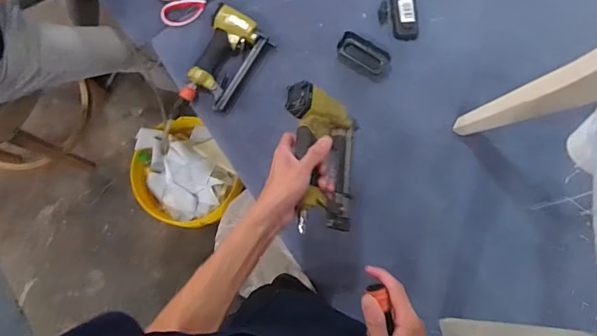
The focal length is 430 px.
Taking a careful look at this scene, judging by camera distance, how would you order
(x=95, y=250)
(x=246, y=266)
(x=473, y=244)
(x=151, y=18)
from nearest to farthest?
(x=246, y=266) → (x=473, y=244) → (x=151, y=18) → (x=95, y=250)

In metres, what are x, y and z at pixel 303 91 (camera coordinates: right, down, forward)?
(0.007, -0.107, 0.596)

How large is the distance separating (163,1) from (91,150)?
3.482ft

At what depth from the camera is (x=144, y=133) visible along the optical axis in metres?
1.31

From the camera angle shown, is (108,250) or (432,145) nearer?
(432,145)

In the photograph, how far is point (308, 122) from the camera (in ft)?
1.96

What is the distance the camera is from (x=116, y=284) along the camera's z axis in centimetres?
168.1

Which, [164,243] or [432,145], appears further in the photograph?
[164,243]

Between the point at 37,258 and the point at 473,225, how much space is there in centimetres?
162.6

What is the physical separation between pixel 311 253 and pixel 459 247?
0.28 m

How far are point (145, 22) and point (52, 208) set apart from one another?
1.09 metres

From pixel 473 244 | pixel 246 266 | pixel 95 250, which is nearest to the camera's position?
pixel 246 266

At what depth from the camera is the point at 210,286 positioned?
512 mm

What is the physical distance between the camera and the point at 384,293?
50.7 cm

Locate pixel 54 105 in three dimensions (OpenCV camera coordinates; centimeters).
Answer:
(-101.9, -26.1, 178.1)

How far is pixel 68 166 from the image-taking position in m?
1.66

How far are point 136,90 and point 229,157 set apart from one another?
3.285 feet

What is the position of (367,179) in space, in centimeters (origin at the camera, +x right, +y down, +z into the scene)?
(13.3, 2.2, 82.3)

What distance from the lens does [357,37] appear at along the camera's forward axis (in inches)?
35.08

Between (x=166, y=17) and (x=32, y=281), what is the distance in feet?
4.28

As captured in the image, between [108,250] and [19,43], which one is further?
[108,250]

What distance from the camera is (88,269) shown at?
5.477ft

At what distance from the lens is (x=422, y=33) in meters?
0.91
